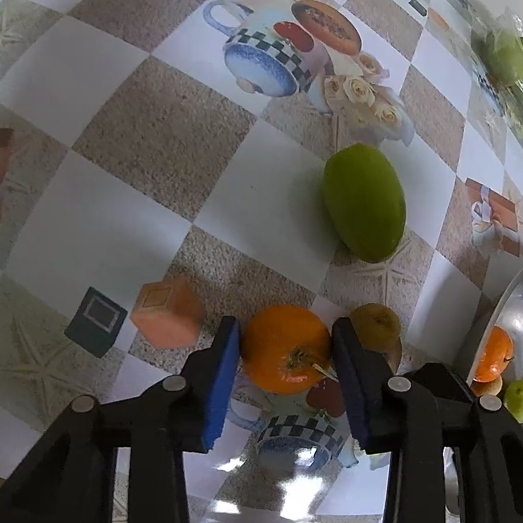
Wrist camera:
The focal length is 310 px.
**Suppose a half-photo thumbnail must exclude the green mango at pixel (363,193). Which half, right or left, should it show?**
left

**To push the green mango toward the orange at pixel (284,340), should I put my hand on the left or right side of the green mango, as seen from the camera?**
right

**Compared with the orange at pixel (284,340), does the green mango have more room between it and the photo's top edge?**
no

